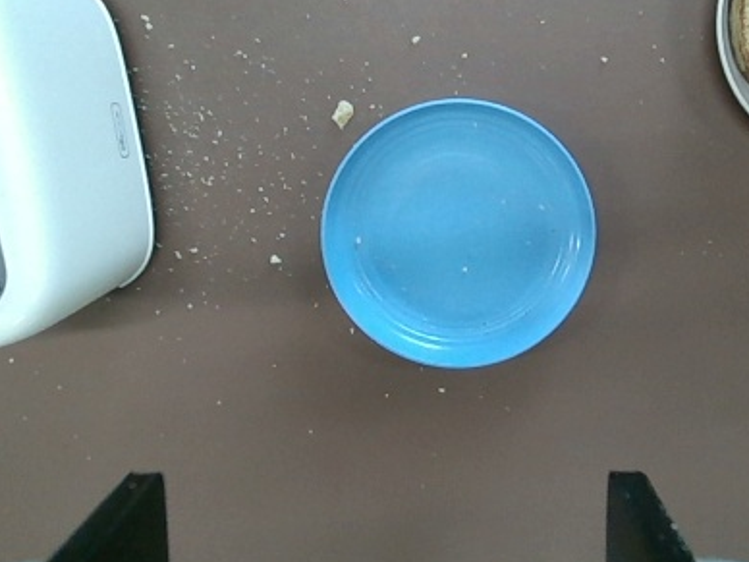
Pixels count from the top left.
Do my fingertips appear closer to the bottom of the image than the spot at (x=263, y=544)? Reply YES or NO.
NO.
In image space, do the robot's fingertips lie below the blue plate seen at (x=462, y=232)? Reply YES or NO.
YES.
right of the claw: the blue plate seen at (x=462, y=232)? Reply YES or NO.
YES.
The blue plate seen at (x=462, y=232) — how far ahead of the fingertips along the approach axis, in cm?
39.6 cm.
